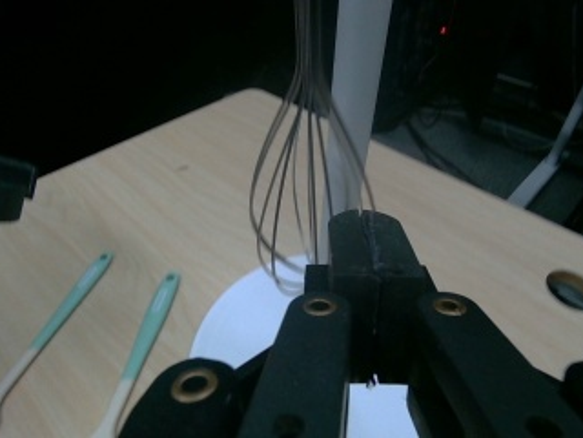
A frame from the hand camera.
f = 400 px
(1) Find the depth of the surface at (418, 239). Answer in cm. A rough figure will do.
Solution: Looks like 42 centimeters.
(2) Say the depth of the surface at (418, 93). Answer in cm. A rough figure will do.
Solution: Estimated at 184 centimeters.
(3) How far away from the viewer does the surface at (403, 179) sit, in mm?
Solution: Around 493 millimeters.
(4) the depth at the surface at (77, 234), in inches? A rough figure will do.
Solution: It's about 17 inches away.
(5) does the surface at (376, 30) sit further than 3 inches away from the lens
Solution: yes
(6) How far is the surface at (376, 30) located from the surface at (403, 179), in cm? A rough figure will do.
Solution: They're about 37 centimeters apart.
